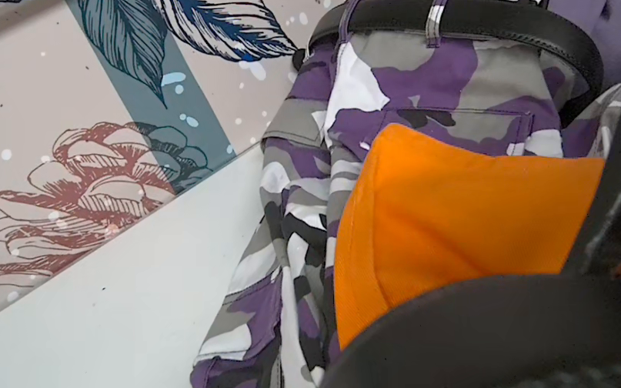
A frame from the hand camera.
Where along the depth axis is the spot at pixel 296,122, counting from the camera? I need it in centimetres. Round it. Use a full sentence.
Answer:
The camera depth at the spot at pixel 296,122 is 54 centimetres.
What's the z-distance of the spot at pixel 512,201 from the camera? I need it in centimetres. Round it. Use a full sentence.
Answer:
From where the picture was taken, the spot at pixel 512,201 is about 30 centimetres away.
Compute the depth of the spot at pixel 88,289 in camera coordinates. I need it in centimetres. Round it. Use a full sentence.
Answer:
The spot at pixel 88,289 lies at roughly 54 centimetres from the camera.
Tell me how far it is between the spot at pixel 88,289 and the spot at pixel 7,379. I need it in centimetres. Round it. Use a full sentence.
Answer:
The real-world distance between the spot at pixel 88,289 and the spot at pixel 7,379 is approximately 10 centimetres.
Judging from the image, how far is the spot at pixel 55,371 from the spot at pixel 296,122? I need it in centimetres. Round it. Use a full sentence.
Answer:
A string stretched from the spot at pixel 55,371 to the spot at pixel 296,122 would measure 31 centimetres.
How far from the spot at pixel 512,201 is the spot at pixel 278,302? I need it in centimetres. Round it. Use a full sentence.
Answer:
The direct distance between the spot at pixel 278,302 and the spot at pixel 512,201 works out to 16 centimetres.
Is the spot at pixel 55,371 out past 20 centimetres from the camera?
Answer:
yes
Which is the closer of the two, the spot at pixel 278,302 or the spot at pixel 7,379? Use a full sentence.
Answer:
The spot at pixel 278,302 and the spot at pixel 7,379 differ in depth, and the closer of them is the spot at pixel 278,302.
